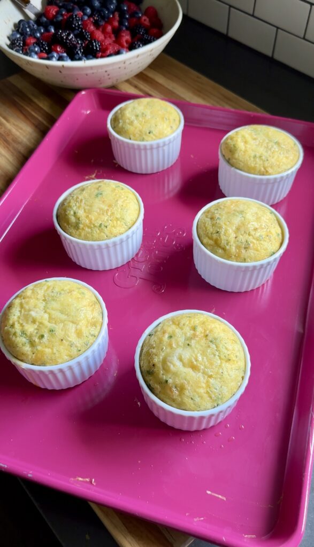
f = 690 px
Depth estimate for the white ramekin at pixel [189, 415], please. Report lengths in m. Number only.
0.519
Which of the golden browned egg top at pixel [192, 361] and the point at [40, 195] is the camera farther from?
point at [40, 195]
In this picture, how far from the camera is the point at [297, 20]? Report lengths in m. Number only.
0.753
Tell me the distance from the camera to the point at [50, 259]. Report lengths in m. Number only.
0.646
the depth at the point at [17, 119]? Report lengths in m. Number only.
0.762
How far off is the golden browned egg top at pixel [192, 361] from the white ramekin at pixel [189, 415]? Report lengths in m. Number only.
0.041
